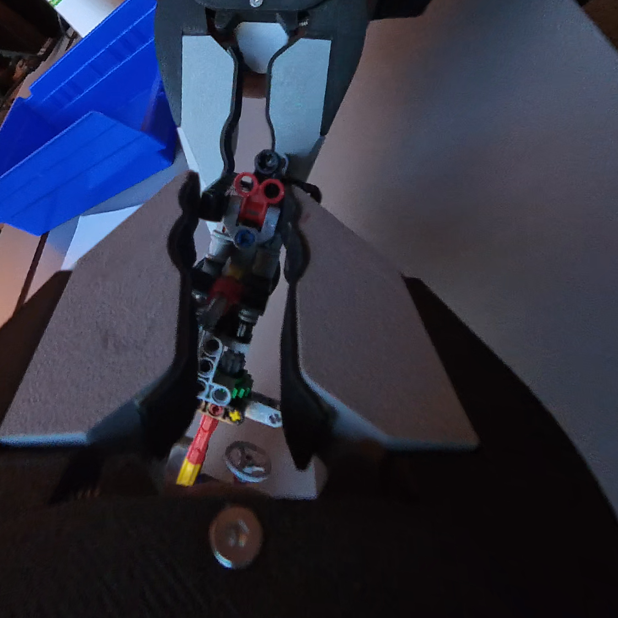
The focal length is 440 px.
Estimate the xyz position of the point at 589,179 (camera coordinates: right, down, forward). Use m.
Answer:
(0.129, -0.064, 0.223)

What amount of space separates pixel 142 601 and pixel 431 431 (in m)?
0.043

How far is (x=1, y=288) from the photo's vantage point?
55.1 centimetres

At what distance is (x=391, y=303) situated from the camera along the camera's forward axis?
0.092 m

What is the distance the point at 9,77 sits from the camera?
10.021ft

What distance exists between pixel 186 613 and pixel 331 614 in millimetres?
14

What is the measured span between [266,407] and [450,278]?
0.121 metres

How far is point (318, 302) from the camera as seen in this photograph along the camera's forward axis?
0.295 feet

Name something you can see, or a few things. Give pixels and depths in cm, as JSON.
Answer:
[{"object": "grey worktop", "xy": [514, 156], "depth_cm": 24.5}, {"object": "blue bin", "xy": [68, 145], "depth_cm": 38.5}]

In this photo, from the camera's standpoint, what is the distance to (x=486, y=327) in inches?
8.83

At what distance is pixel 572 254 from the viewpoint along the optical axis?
216 millimetres

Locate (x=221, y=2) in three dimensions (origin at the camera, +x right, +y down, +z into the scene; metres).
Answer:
(-0.037, -0.131, 0.165)

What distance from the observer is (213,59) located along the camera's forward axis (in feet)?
0.581

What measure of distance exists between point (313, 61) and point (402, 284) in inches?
5.21

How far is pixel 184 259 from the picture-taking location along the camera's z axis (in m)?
0.100
